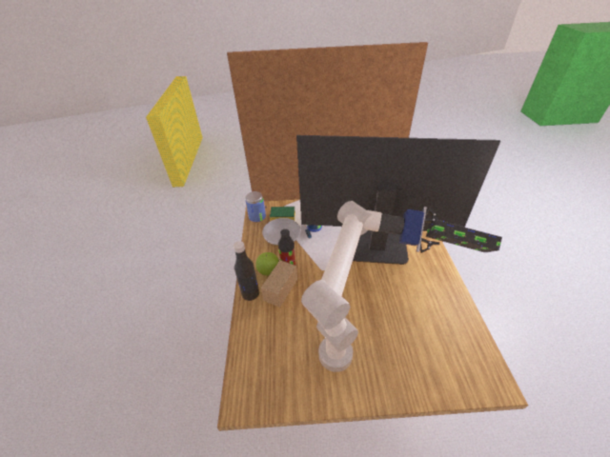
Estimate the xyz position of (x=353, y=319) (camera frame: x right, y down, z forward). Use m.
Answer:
(0.148, 0.279, 0.979)

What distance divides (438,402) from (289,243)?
0.599 m

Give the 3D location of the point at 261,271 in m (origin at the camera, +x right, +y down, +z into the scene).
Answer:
(-0.146, 0.146, 1.077)

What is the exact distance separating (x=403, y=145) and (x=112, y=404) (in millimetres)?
1578

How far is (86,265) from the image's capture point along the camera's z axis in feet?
6.549

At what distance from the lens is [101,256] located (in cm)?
204.6

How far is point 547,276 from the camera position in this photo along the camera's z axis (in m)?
1.816

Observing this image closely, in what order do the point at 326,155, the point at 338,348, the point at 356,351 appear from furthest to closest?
the point at 326,155
the point at 356,351
the point at 338,348

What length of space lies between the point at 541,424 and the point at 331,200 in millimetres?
1251

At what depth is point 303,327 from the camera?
966 millimetres

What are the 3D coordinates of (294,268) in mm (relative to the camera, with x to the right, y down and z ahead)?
(-36, 130, 1044)

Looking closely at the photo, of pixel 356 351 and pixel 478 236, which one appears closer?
pixel 478 236

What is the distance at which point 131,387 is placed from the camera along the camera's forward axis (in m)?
1.438

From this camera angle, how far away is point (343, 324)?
2.428 feet

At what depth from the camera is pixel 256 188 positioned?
5.492 ft

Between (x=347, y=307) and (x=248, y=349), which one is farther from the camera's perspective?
(x=248, y=349)

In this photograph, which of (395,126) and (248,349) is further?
(395,126)

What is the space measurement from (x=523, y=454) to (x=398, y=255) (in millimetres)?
907

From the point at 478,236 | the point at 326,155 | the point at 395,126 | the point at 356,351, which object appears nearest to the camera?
the point at 478,236

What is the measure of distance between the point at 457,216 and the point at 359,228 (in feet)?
1.336

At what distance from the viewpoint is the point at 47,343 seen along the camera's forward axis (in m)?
1.613

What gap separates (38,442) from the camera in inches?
50.90

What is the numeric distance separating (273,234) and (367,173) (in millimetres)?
463
